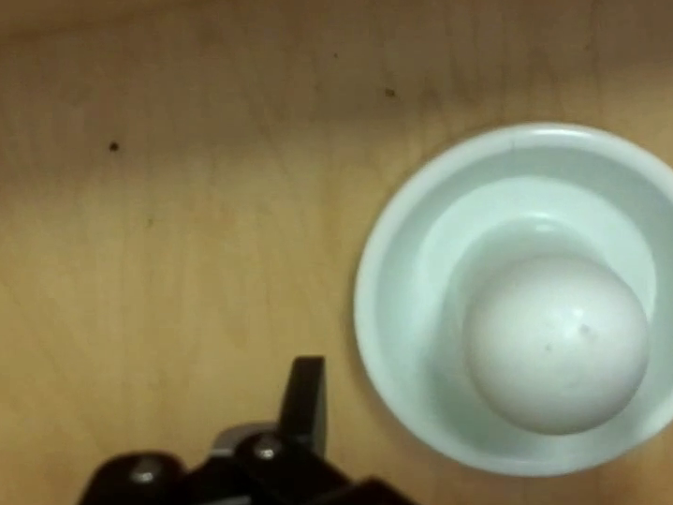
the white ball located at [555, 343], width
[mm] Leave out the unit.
42
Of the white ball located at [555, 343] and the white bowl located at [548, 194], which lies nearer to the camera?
white ball
